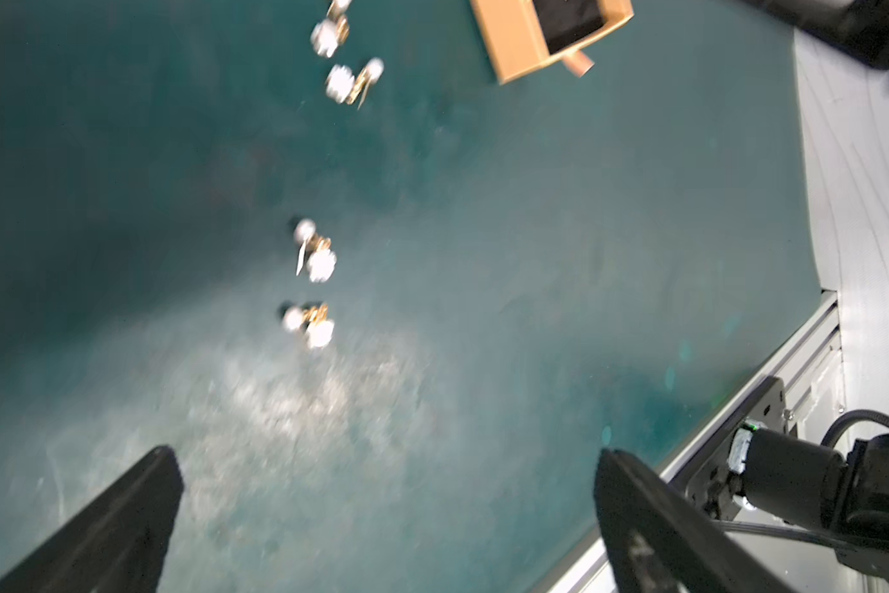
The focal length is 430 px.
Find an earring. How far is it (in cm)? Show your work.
Position in the image: (321, 262)
Edges: (315, 224), (316, 281)
Size in the image = √((316 - 315)² + (281 - 224)²) = 57 px
Physical size ≈ 2.3 cm
Distance = focal length × physical size / size in the image = 430 × 2.3 / 57 = 17.4 cm
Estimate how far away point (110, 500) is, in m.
0.075
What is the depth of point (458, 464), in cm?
22.4
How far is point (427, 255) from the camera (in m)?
0.214
